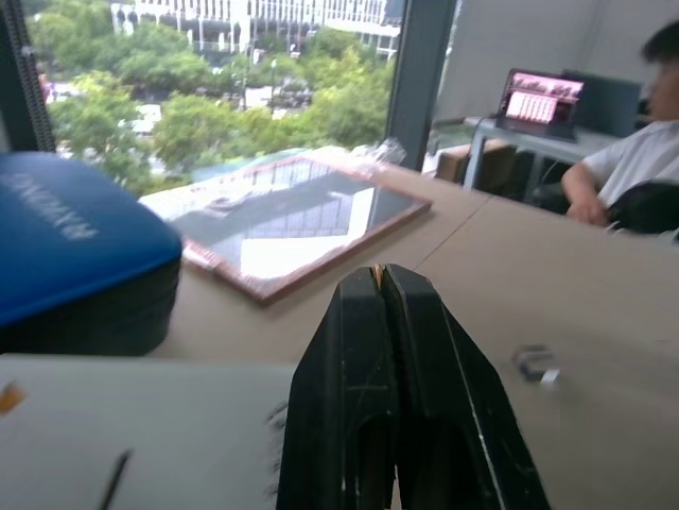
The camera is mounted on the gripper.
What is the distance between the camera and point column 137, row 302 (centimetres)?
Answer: 30.0cm, roughly.
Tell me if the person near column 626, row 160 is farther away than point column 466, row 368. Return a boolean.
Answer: True
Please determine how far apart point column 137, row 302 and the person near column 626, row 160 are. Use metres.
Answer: I get 1.158m.
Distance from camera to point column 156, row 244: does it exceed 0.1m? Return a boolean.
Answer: True
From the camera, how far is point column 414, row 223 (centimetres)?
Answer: About 63.1cm.
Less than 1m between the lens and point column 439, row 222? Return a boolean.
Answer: True
